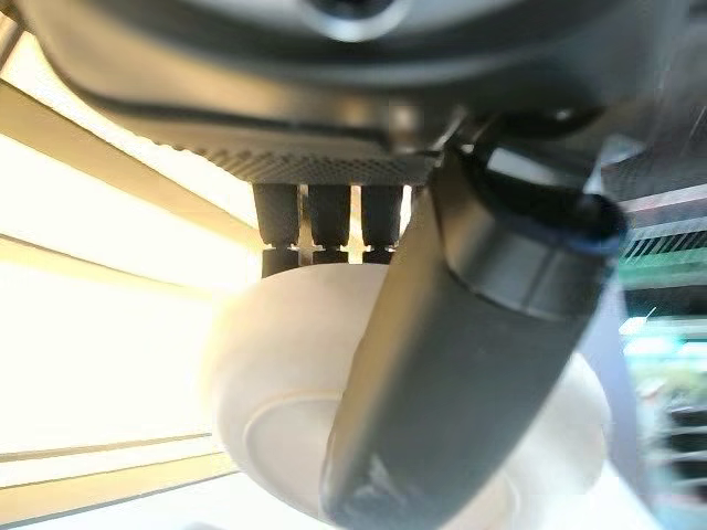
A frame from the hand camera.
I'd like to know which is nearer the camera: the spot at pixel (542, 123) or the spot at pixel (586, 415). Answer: The spot at pixel (542, 123) sits closer.
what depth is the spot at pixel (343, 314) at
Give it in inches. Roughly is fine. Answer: Roughly 4 inches from the viewpoint.
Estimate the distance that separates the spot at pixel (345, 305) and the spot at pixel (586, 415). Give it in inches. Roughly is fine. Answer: My estimate is 3 inches.
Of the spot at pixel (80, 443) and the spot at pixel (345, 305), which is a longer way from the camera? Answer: The spot at pixel (80, 443) sits farther back.
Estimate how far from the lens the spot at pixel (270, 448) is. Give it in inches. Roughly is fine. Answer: Approximately 4 inches.
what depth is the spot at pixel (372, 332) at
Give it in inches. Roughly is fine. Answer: Roughly 3 inches from the viewpoint.
